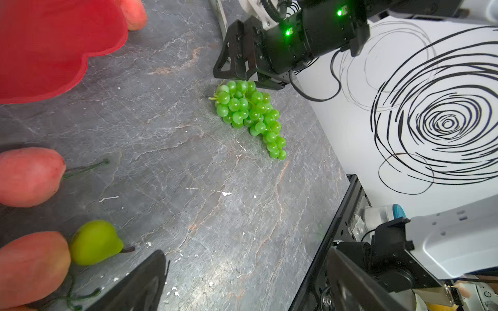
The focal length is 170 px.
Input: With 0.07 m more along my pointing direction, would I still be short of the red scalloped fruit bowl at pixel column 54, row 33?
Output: yes
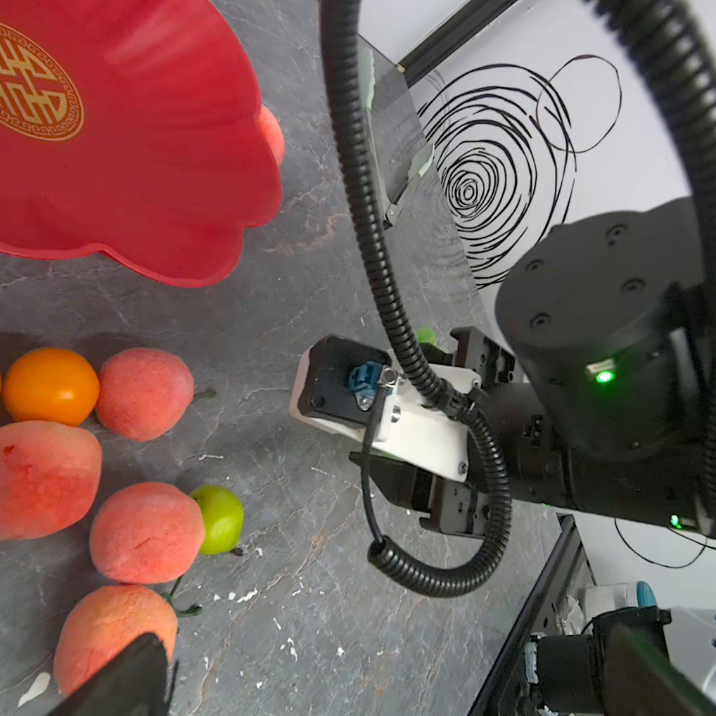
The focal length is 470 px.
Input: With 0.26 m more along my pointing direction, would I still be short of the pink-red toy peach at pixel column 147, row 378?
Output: no
